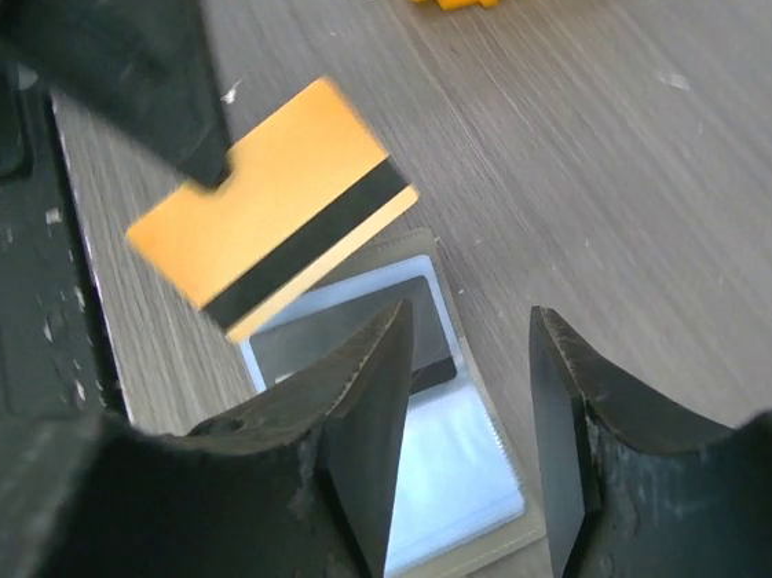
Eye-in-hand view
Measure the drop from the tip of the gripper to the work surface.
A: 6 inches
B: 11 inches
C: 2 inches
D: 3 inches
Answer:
A
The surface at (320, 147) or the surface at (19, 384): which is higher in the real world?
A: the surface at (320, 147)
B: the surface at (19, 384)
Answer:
A
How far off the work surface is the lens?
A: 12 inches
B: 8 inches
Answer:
A
